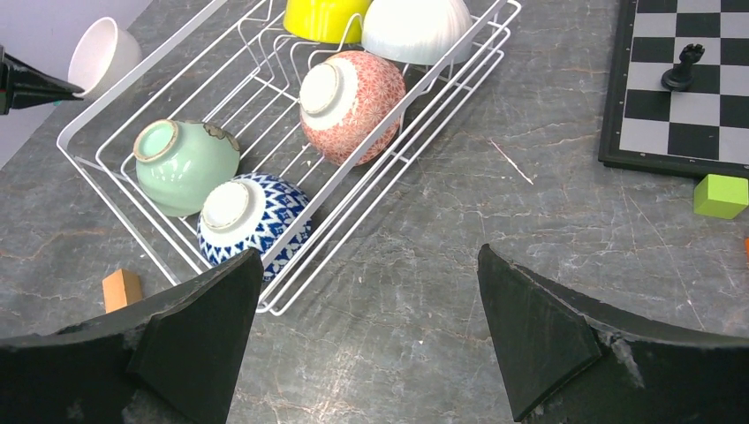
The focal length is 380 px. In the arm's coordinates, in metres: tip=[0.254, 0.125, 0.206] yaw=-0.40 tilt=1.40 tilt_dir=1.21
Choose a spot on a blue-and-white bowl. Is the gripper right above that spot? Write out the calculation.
Blue-and-white bowl: at (256, 203)
Going straight down, the gripper lands at: (429, 346)
Error right in the image ~ -0.137 m
Error up in the image ~ 0.115 m
Image right, in the arm's axes = (cos(yaw), sin(yaw)) = (cos(-0.40), sin(-0.40)) = (0.921, -0.389)
Image up, in the arm's axes = (-sin(yaw), cos(yaw)) = (0.389, 0.921)
Move = error right * image right + error up * image up = -0.137 * (0.921, -0.389) + 0.115 * (0.389, 0.921) = (-0.081, 0.159) m
Target = tip + move = (0.254, 0.125) + (-0.081, 0.159) = (0.173, 0.284) m
Length of the move = sqrt((-0.081)**2 + 0.159**2) = 0.178 m
Lined up (within 0.02 m)? 0.178 >= 0.02, so no
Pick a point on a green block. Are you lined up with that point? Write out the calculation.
Green block: at (722, 192)
Going straight down, the gripper lands at: (429, 346)
Error right in the image ~ 0.236 m
Error up in the image ~ 0.099 m
Image right, in the arm's axes = (cos(yaw), sin(yaw)) = (cos(-0.40), sin(-0.40)) = (0.921, -0.389)
Image up, in the arm's axes = (-sin(yaw), cos(yaw)) = (0.389, 0.921)
Move = error right * image right + error up * image up = 0.236 * (0.921, -0.389) + 0.099 * (0.389, 0.921) = (0.256, -0.001) m
Target = tip + move = (0.254, 0.125) + (0.256, -0.001) = (0.510, 0.124) m
Length of the move = sqrt(0.256**2 + (-0.001)**2) = 0.256 m
Lined up (within 0.02 m)? 0.256 >= 0.02, so no
